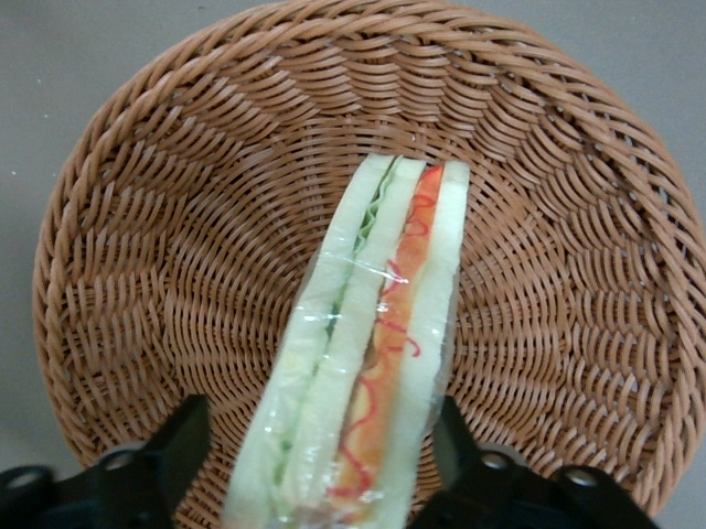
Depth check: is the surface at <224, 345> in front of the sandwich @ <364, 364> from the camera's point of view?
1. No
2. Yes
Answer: 1. No
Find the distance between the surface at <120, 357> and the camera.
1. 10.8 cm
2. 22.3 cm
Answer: 2. 22.3 cm
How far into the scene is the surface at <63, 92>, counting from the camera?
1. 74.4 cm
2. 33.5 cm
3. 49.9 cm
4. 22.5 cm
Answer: 4. 22.5 cm
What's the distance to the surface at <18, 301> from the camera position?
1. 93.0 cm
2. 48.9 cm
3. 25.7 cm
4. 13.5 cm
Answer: 3. 25.7 cm
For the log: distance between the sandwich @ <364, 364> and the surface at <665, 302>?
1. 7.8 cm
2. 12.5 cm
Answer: 2. 12.5 cm
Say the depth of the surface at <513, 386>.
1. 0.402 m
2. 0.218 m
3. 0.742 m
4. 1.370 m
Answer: 2. 0.218 m
